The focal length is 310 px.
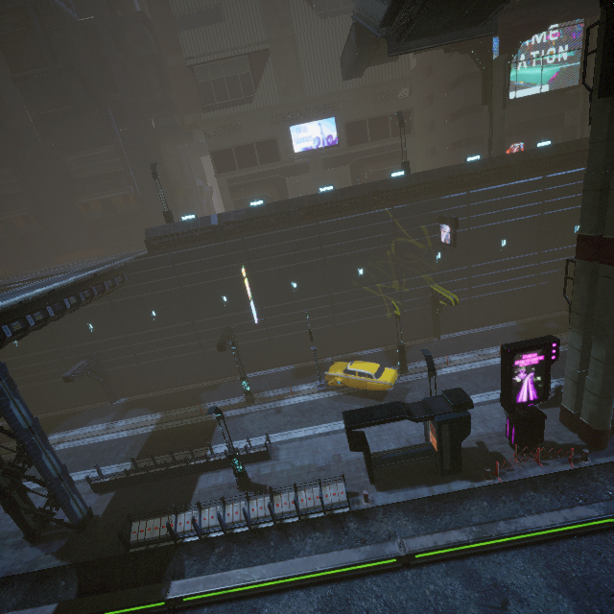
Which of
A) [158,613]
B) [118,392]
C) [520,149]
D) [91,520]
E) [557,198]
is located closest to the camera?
[158,613]

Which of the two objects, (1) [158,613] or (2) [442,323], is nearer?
(1) [158,613]

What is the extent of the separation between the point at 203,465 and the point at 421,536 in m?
12.1

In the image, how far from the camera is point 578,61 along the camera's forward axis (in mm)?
30484

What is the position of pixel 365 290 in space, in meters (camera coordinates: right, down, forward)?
(4.95, -1.43, 26.16)

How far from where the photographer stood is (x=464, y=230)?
24938mm

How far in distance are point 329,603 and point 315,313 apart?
18310 mm

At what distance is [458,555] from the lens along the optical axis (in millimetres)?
12688

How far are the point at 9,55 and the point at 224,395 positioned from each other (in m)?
38.2

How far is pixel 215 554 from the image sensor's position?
46.9 ft

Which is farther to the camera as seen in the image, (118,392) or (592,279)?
(118,392)

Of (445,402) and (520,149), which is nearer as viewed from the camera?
(445,402)

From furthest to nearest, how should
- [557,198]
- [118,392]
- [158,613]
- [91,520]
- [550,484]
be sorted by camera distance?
1. [118,392]
2. [557,198]
3. [91,520]
4. [550,484]
5. [158,613]

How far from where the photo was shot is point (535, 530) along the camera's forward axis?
41.0 ft

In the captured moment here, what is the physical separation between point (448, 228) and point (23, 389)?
127 ft

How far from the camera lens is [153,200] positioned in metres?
37.0

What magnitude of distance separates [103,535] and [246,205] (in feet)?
108

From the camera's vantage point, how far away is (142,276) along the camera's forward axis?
2484 centimetres

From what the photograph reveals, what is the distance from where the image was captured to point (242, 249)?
81.2 ft

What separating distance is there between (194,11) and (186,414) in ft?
130

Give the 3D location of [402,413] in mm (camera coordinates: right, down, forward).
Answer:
(4470, 4964, 14375)

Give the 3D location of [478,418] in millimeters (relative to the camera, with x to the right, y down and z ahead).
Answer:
(10058, 6565, 18031)

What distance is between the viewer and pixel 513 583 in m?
11.6
